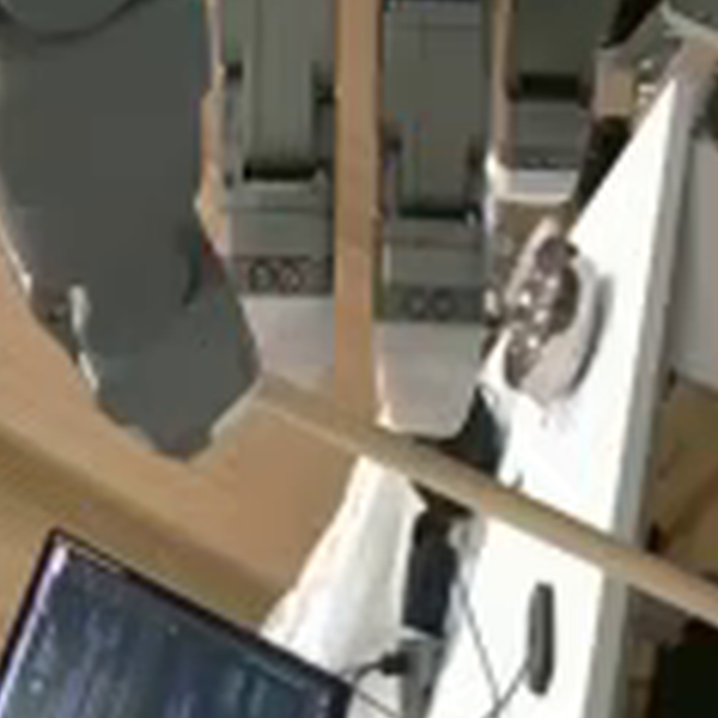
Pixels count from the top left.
The white table near (587, 684) is at a depth of 52 centimeters.
The point at (191, 556) is at a depth of 253 centimeters.
The point at (216, 635) is at a depth of 84 centimeters.
The point at (690, 246) is at a depth of 65 centimeters.
